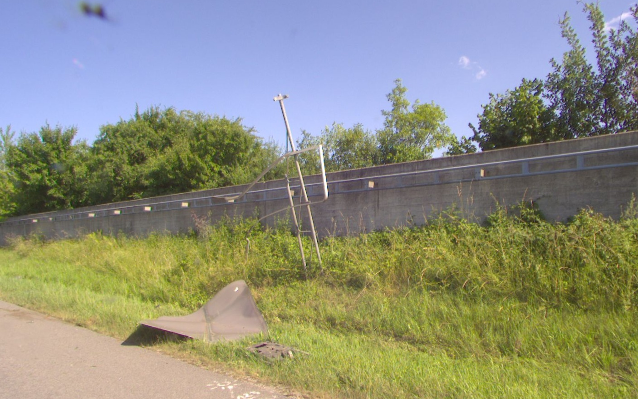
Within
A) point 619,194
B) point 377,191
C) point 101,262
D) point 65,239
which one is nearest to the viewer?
point 619,194

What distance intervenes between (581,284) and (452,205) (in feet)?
9.99

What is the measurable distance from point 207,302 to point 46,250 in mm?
15192

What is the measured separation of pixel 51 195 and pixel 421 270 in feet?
86.1

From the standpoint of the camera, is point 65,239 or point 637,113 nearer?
point 637,113

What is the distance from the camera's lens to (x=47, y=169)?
24897mm

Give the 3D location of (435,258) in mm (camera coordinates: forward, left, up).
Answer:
(7678, -2049, -983)

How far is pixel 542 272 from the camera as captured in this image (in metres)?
6.17

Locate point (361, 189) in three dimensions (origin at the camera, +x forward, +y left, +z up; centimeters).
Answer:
(1015, -97, 21)

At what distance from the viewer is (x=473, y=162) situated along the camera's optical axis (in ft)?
27.6

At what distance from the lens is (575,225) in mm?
6513

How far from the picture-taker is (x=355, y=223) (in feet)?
33.5

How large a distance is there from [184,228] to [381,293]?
9533 millimetres

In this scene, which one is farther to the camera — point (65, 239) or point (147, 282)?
point (65, 239)

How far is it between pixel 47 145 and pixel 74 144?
1321 millimetres

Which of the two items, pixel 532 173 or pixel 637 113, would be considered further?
pixel 637 113

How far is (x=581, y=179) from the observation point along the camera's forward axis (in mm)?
7143

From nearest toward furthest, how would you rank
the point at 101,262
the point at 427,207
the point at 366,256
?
the point at 366,256 → the point at 427,207 → the point at 101,262

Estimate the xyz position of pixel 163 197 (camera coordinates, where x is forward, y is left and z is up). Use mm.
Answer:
(16074, 5513, 56)

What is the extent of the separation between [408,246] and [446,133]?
19.5 ft

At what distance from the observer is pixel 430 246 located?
8.04m

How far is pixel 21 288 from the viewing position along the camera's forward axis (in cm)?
1240

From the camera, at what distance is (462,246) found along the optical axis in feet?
24.2
